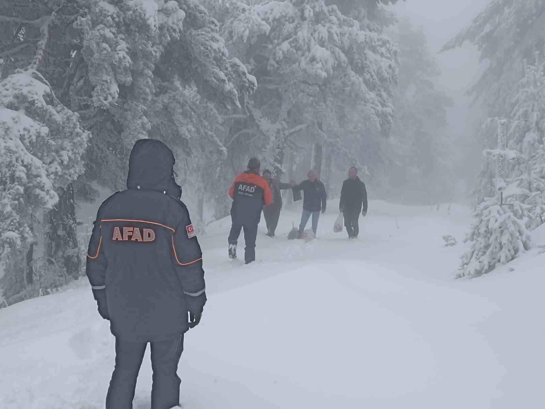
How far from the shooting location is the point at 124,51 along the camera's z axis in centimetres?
836

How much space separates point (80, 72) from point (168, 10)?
2399 millimetres

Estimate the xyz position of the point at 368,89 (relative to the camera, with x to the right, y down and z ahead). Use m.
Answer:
(3.74, -4.46, 17.75)

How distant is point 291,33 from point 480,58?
12351 millimetres

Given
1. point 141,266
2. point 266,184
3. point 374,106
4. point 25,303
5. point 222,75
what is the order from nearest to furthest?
point 141,266 < point 25,303 < point 266,184 < point 222,75 < point 374,106

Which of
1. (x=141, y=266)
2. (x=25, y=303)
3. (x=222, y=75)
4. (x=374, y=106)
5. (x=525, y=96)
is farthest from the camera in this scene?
(x=374, y=106)

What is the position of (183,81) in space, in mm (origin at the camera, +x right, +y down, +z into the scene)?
(-2143, -2969, 11031)

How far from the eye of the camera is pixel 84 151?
8.57m

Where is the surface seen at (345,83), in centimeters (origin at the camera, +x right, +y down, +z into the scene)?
(265, -438, 1659)

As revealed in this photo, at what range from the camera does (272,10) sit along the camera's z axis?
15.9m

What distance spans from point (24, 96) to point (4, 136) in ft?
2.74

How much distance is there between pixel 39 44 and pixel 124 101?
5.91 feet

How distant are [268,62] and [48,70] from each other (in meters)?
8.14

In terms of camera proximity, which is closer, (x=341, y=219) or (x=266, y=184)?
(x=266, y=184)

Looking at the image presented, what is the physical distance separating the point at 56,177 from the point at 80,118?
2607 millimetres

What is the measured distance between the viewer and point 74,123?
8.06 meters

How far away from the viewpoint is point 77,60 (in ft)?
31.0

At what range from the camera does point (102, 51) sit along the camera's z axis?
812 cm

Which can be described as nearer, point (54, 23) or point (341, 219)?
point (54, 23)

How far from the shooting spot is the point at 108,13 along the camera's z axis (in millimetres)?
8281

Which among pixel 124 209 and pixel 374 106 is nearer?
pixel 124 209

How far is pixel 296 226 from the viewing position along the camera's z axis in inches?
610

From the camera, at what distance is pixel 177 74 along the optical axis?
11.0 m
